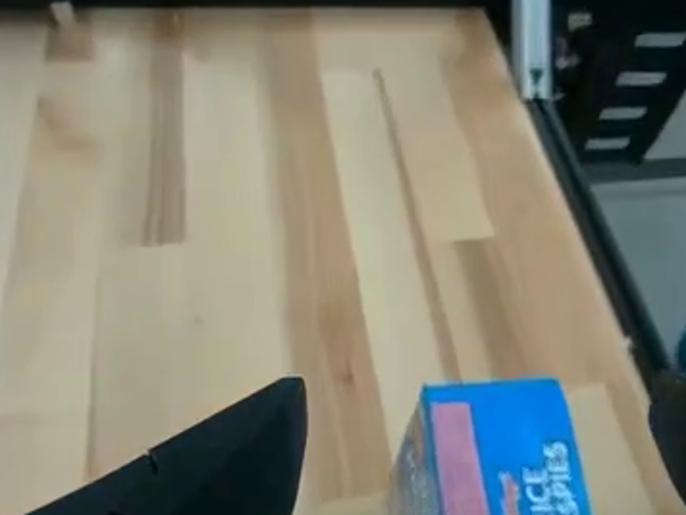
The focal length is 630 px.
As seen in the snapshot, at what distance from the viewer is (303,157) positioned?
0.41m

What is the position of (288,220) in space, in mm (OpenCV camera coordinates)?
(-31, -21, 381)

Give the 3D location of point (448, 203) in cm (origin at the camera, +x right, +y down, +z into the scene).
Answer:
(6.8, -3.4, 39.8)

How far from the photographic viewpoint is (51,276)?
1.139 feet

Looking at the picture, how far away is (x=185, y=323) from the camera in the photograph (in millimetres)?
335

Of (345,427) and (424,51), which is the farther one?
(424,51)

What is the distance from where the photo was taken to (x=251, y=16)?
49.8 centimetres

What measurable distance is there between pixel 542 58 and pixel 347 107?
0.15 meters

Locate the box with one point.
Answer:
(501,510)

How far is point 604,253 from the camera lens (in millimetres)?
383

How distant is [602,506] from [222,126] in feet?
1.05

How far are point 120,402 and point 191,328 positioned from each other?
50 millimetres

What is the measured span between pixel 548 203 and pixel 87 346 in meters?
0.29

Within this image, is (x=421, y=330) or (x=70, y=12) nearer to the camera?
(x=421, y=330)

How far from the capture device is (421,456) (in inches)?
7.57

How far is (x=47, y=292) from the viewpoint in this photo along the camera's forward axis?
1.121 feet

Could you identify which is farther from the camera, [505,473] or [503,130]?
[503,130]

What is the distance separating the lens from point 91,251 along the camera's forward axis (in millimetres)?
358
